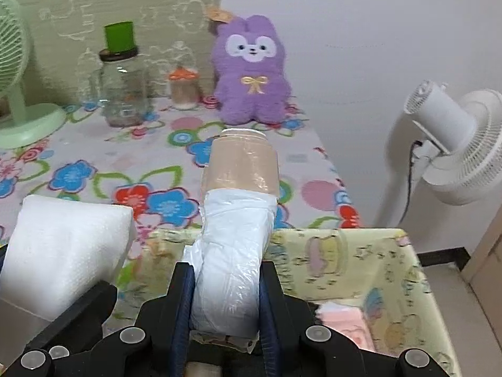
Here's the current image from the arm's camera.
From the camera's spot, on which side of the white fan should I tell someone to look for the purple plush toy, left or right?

left

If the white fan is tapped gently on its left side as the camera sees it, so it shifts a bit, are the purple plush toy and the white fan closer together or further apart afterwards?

further apart

